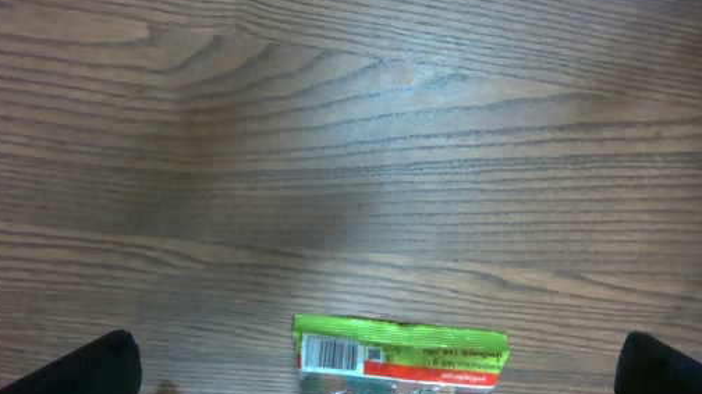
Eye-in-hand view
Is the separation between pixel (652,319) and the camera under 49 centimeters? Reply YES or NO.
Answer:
YES
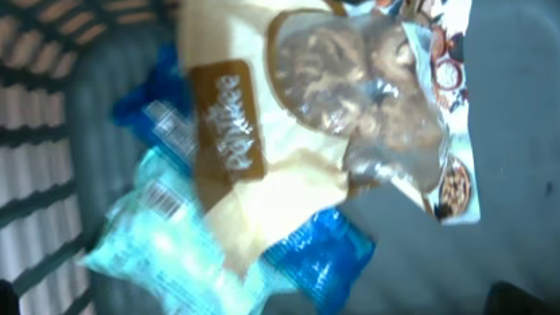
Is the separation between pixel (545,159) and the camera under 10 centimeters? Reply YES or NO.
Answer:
NO
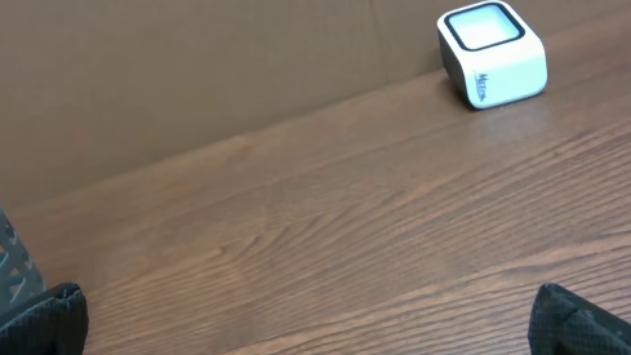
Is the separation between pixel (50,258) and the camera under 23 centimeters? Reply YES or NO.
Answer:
NO
